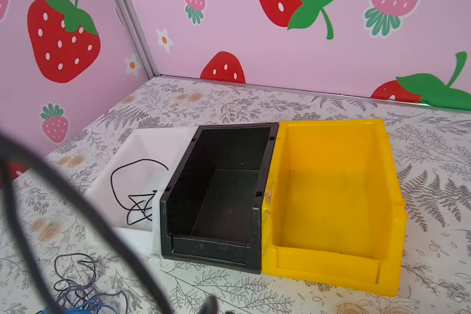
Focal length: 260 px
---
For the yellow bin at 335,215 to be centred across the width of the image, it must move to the left.
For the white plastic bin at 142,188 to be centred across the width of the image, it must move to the right.
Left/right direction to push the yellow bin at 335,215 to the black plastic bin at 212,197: left.
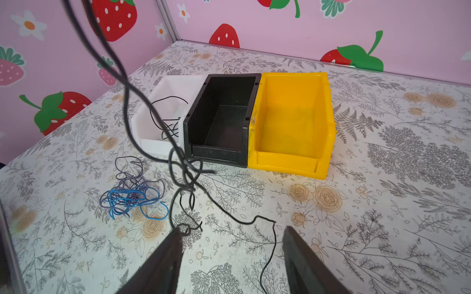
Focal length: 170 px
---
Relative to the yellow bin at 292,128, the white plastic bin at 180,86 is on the left in the image.
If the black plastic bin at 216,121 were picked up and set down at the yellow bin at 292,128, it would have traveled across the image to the right.
